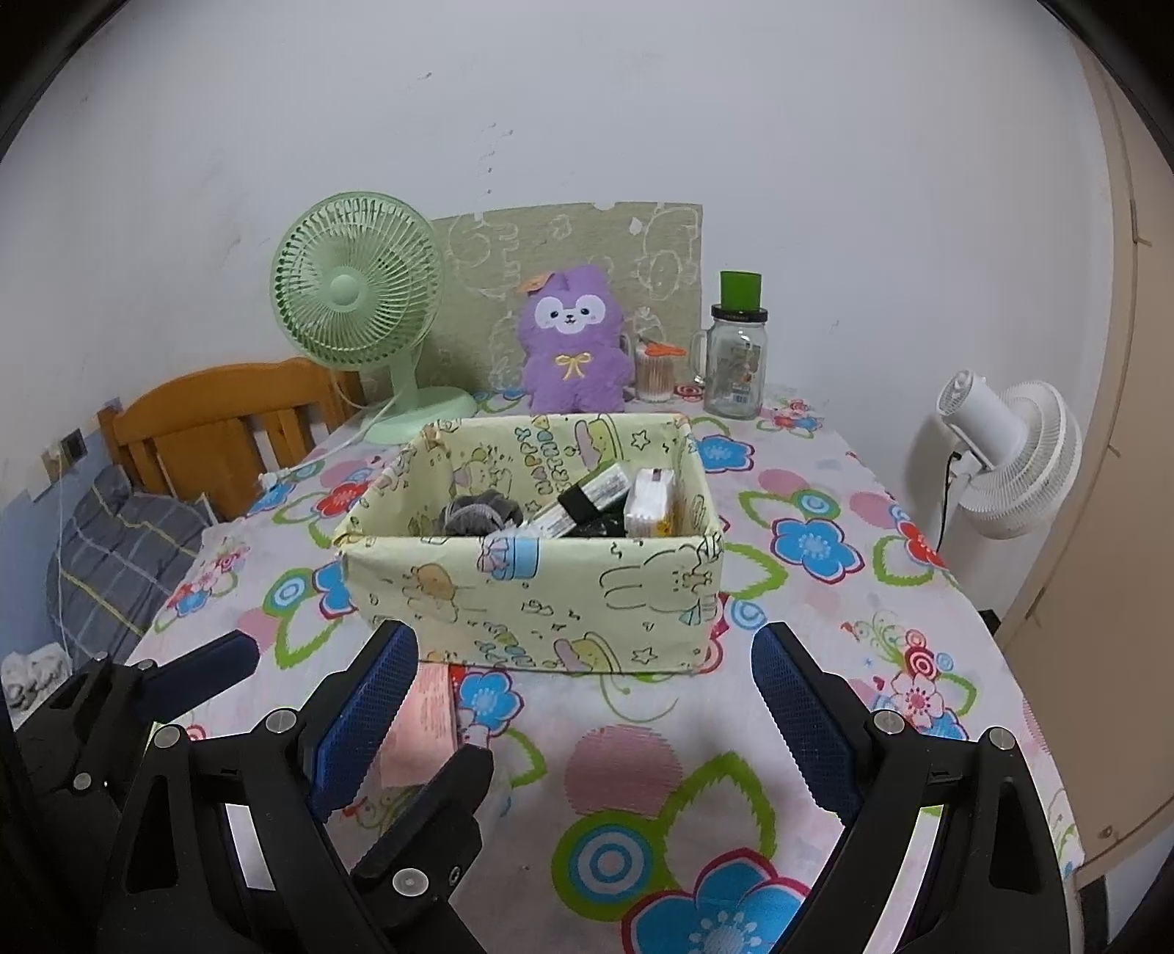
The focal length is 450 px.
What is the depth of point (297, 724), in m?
0.067
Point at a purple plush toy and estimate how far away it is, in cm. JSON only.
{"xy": [577, 346], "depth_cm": 53.8}
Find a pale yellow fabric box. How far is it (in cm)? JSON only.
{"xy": [529, 588], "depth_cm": 20.7}
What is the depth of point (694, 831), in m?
0.165
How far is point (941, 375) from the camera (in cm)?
61.1
